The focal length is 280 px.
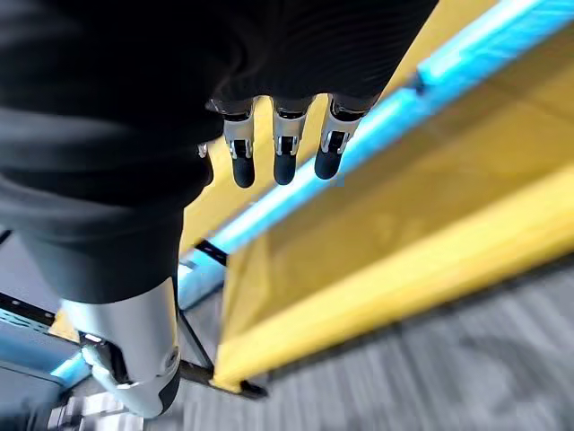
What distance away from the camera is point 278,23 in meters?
0.061

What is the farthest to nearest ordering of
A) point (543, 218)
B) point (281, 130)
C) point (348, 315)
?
point (348, 315), point (543, 218), point (281, 130)

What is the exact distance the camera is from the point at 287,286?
70.4 centimetres

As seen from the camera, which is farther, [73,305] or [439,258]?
[439,258]

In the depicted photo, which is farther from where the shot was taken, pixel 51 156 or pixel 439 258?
pixel 439 258

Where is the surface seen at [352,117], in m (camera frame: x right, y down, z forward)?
(0.038, -0.053, 0.134)

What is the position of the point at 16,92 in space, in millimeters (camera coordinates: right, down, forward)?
(-39, -21, 43)

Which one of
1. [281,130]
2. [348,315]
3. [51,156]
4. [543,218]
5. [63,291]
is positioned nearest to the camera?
[51,156]

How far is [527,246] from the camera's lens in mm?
373

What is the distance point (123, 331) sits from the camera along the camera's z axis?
0.073 m

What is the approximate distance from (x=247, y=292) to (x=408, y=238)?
0.473 metres

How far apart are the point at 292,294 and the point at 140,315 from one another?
62.4 centimetres

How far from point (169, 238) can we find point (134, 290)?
1.5cm

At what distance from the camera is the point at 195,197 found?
68mm

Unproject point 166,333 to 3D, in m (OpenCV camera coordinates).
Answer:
(-0.031, 0.030, 0.083)

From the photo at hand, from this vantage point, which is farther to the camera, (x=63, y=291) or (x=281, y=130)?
(x=281, y=130)

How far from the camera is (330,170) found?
0.181 metres

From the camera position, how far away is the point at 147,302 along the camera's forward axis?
0.073m

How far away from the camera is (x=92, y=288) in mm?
65

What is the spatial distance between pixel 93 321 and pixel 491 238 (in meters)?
0.489

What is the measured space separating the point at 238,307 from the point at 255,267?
0.125m

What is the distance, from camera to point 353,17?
0.065m
